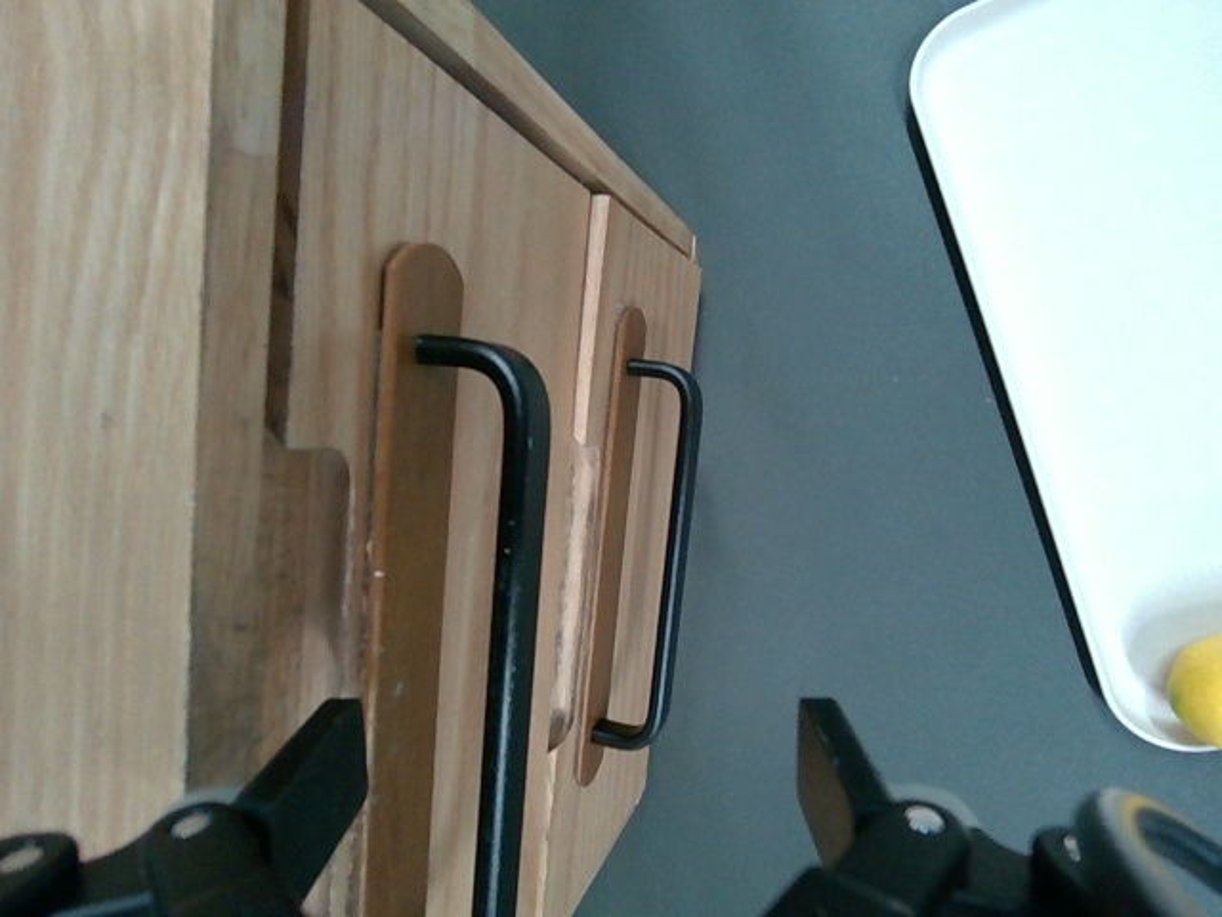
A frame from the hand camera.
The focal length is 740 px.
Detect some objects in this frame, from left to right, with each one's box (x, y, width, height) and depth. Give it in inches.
- wooden cabinet: [0, 0, 699, 915]; 5.0 in
- white tray: [911, 0, 311, 751]; 14.0 in

